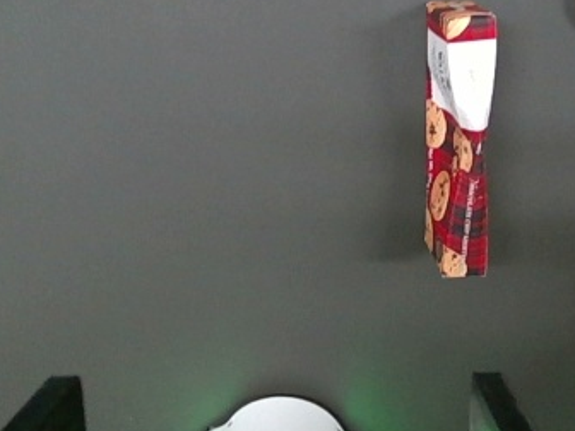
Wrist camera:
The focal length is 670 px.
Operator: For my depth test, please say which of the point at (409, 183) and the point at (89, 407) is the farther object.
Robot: point at (89, 407)
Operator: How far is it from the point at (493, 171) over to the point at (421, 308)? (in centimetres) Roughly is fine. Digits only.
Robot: 17
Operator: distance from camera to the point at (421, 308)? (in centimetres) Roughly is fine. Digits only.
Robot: 71
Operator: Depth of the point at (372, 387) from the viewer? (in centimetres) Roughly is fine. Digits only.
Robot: 76
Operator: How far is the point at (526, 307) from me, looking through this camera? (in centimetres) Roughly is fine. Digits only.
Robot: 70
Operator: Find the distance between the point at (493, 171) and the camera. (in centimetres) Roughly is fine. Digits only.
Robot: 64
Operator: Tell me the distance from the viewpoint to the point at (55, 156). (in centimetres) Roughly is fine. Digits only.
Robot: 68
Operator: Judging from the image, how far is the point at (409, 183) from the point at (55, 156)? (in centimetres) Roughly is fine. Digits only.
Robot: 36
